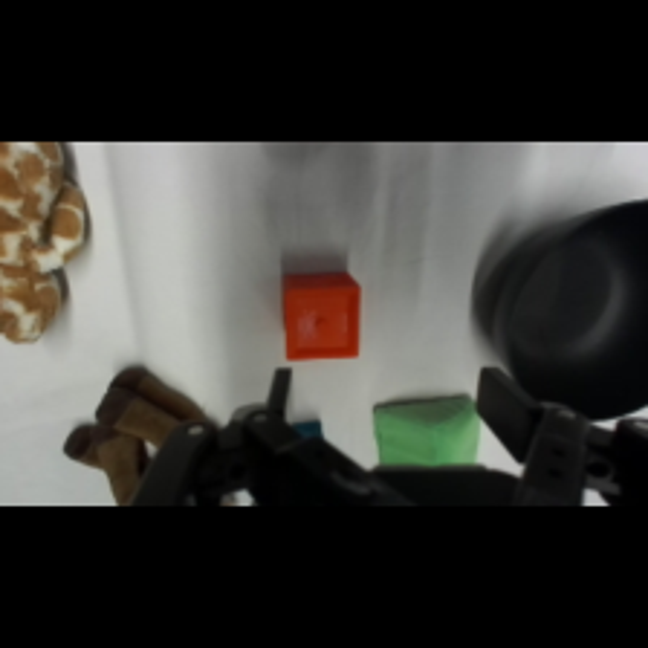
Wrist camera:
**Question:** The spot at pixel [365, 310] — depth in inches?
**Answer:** Roughly 12.1 inches.

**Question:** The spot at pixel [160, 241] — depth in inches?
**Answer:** Roughly 10.8 inches.

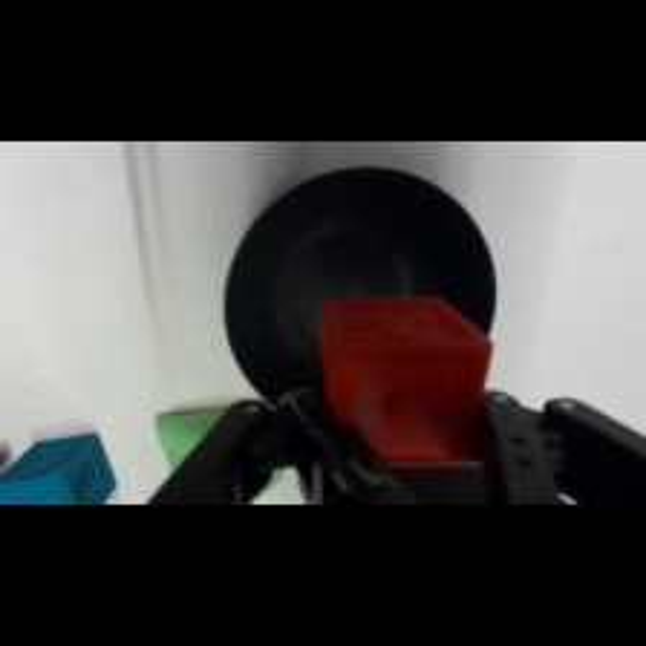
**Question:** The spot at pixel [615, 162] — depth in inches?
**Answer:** Roughly 10.4 inches.

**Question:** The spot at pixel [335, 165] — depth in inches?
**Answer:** Roughly 9.9 inches.

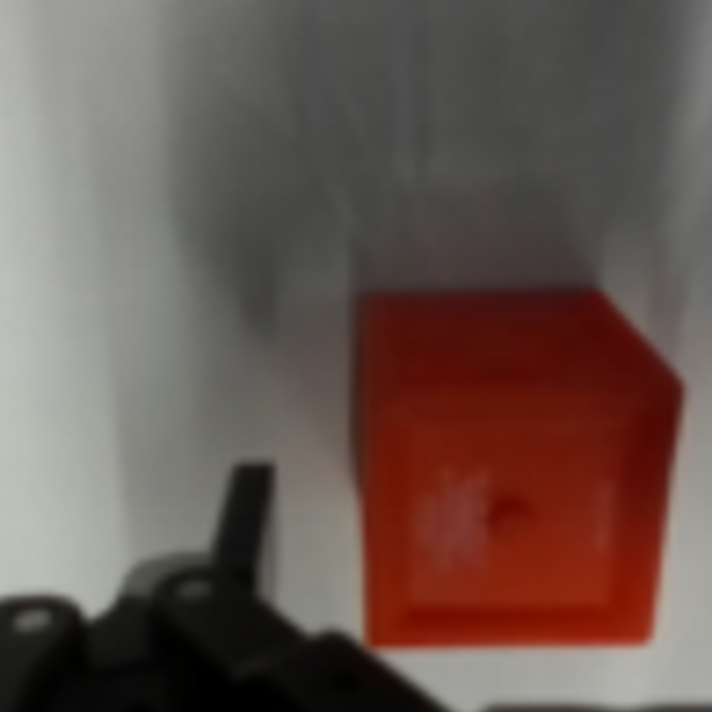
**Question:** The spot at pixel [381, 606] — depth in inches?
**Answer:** Roughly 6.5 inches.

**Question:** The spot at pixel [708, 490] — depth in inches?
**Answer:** Roughly 8.3 inches.

